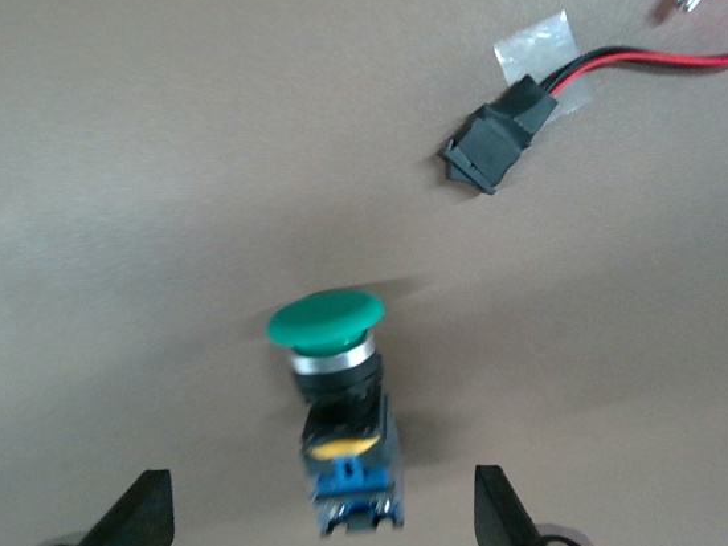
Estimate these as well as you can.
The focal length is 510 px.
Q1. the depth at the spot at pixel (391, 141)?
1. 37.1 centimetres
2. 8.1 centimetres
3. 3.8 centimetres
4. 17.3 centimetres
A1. 4

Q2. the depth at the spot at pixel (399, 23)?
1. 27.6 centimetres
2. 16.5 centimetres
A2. 2

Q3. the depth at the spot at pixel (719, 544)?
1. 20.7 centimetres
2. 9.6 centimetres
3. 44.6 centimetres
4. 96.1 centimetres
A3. 1

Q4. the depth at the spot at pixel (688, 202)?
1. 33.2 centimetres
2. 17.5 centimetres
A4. 2

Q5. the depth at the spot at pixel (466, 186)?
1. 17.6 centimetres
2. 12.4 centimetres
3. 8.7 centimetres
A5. 1

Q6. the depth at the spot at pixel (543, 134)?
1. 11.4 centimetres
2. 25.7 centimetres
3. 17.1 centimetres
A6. 3

